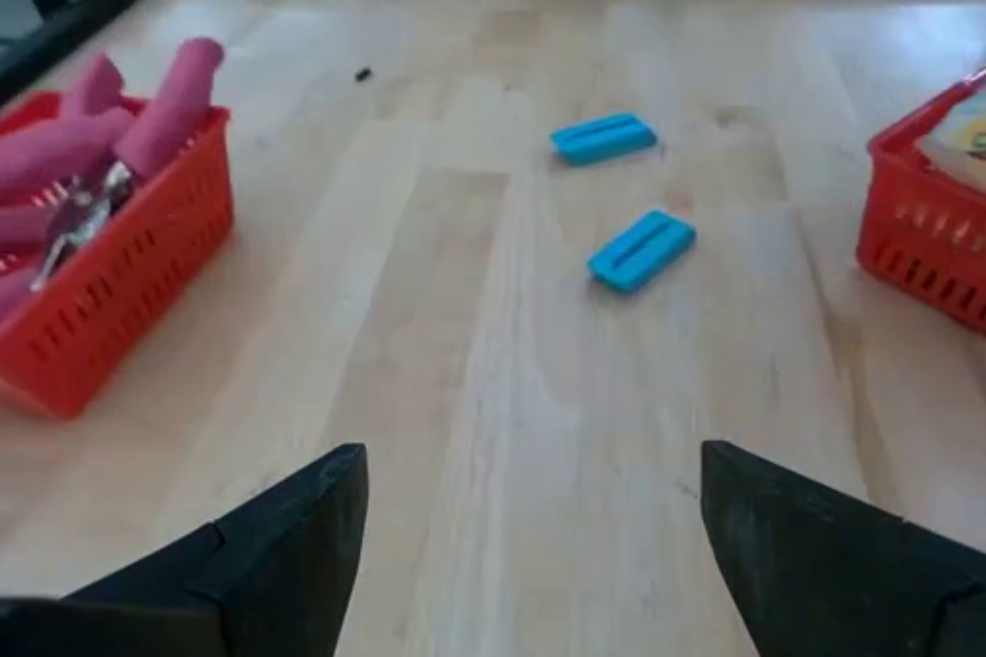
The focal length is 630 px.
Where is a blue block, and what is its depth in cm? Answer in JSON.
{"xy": [655, 240], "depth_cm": 27.4}
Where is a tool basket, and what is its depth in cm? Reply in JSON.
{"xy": [41, 365], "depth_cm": 21.9}
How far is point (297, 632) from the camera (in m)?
0.077
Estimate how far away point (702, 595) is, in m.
0.184
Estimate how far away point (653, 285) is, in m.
0.270
